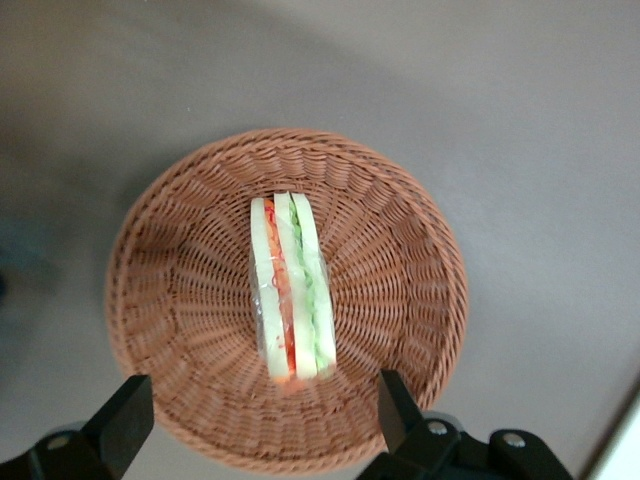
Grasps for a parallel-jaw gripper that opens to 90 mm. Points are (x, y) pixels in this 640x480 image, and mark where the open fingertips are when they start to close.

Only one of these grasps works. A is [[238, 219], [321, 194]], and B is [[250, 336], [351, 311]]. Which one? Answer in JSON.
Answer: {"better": "B", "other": "slips"}

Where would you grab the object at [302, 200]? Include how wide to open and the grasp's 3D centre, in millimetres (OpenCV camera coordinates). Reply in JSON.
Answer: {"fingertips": [[241, 323], [356, 319]], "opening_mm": 77, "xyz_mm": [-16, 52, 263]}

